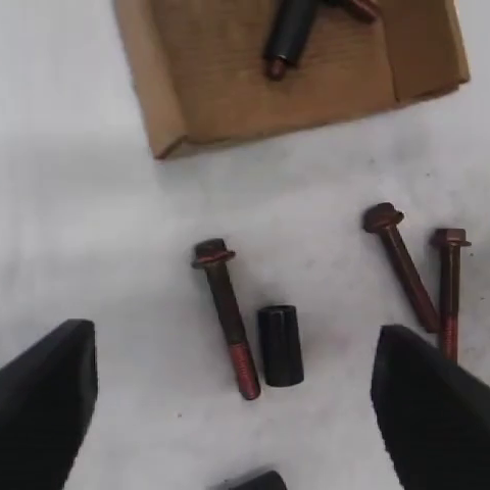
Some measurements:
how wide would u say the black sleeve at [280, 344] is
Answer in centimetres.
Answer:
1.7 centimetres.
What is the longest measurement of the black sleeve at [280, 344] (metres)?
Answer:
0.035 metres.
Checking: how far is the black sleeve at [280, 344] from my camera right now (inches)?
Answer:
8.7 inches.
